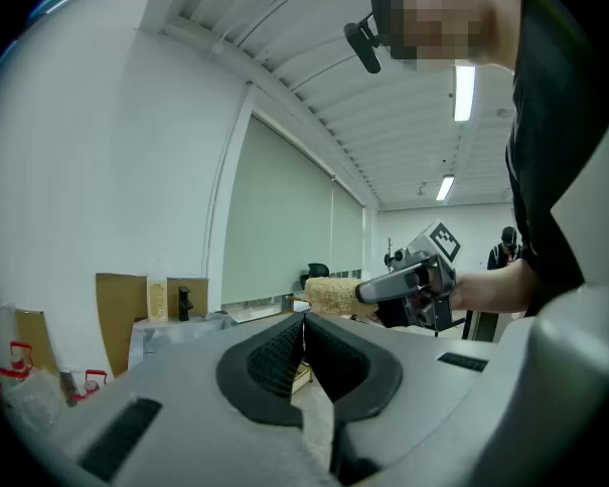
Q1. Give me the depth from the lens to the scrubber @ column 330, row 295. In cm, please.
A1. 18.8 cm.

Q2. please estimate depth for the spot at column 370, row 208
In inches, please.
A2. 155.6 in.

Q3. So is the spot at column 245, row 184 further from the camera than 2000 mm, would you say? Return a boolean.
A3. False

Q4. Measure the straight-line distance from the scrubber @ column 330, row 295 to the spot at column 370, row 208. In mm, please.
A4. 4300 mm.

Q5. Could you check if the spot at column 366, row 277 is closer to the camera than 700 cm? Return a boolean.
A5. True

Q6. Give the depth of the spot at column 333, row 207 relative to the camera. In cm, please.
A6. 258.7 cm.

